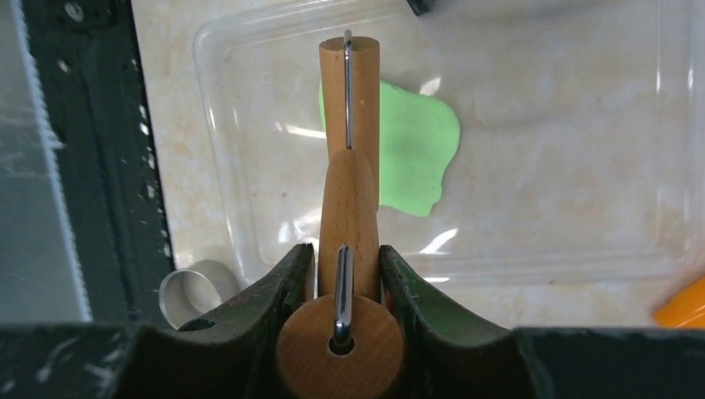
depth at pixel (664, 104): 272 mm
pixel (552, 80) camera distance: 285 mm
pixel (186, 200) compared to pixel (488, 145), nearer: Pixel (488, 145)
sensor-to-pixel (398, 204) distance: 323 mm
pixel (194, 54) range from camera: 344 mm
